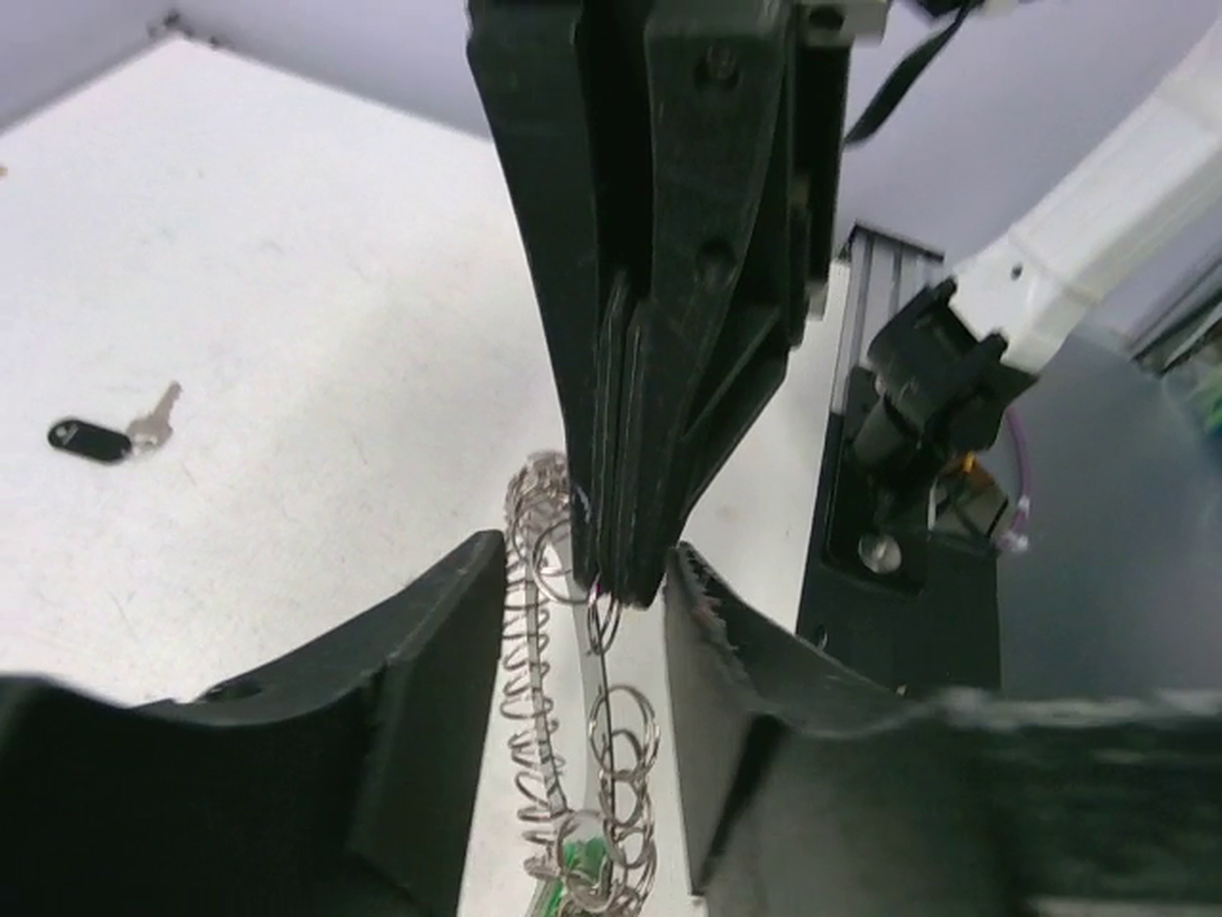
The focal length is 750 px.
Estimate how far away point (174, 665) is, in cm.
38.2
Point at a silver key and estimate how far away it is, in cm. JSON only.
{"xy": [149, 430], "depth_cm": 46.1}
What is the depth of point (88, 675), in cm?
37.2
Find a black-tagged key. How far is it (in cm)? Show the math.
Position in the image: (79, 438)
Edge pixels: (51, 429), (130, 453)
Size in pixels = sqrt((130 - 51)^2 + (453 - 429)^2) = 83 px
Physical size ≈ 5.0 cm
Depth = focal length * physical size / size in pixels = 750 * 5.0 / 83 = 45.2 cm
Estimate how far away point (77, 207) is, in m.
0.567
